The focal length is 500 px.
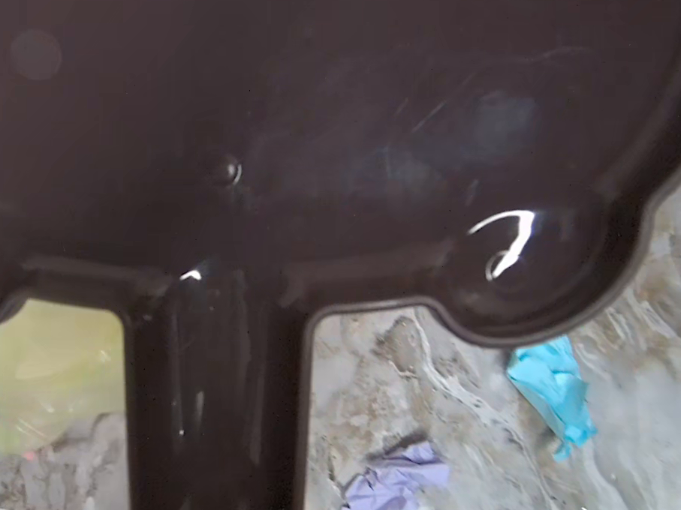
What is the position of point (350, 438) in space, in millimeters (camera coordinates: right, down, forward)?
(4, 121, 363)

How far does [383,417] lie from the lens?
1.188 feet

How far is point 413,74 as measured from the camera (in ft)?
0.280

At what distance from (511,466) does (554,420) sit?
38 millimetres

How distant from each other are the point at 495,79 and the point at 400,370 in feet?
0.974

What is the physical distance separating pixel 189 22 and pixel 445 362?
1.039 ft

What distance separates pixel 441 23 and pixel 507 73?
12 mm

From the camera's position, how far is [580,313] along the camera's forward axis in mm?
95

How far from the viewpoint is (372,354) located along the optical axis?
373mm

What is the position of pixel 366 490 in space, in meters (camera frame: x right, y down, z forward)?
(0.015, 0.149, 0.350)

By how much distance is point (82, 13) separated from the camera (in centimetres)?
7.2

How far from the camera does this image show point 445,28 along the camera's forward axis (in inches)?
3.36

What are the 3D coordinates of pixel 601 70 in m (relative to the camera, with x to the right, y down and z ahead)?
(0.038, -0.026, 0.092)

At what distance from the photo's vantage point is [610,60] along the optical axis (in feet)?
0.301

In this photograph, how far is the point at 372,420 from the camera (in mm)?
363

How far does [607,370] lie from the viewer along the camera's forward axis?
0.345 m
